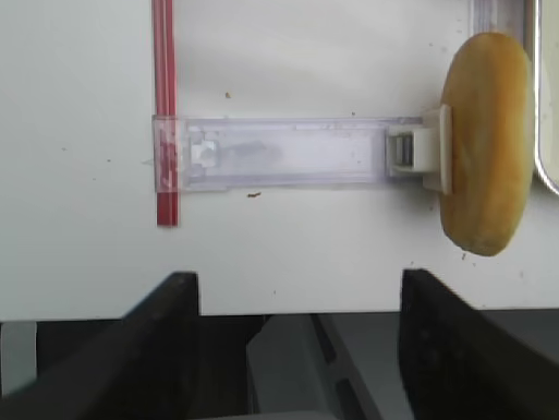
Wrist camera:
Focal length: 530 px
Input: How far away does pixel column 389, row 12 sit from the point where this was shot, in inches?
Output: 10.8 inches.
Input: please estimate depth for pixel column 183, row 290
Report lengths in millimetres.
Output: 106 millimetres.
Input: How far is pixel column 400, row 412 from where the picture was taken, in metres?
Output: 0.557 metres.
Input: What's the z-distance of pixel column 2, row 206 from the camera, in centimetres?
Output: 27.6 centimetres.
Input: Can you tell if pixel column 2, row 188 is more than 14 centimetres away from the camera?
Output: Yep.
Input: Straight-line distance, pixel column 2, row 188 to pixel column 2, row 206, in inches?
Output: 0.4 inches.
